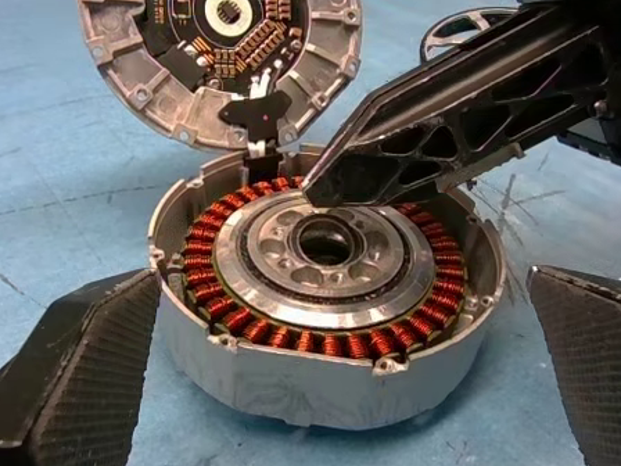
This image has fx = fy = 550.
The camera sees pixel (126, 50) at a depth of 6.2 inches.
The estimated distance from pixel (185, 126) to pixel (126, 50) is 1.1 inches.
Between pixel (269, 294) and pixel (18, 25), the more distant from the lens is pixel (18, 25).
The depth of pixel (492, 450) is 5.3 inches.
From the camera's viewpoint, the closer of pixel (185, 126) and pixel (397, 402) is pixel (397, 402).
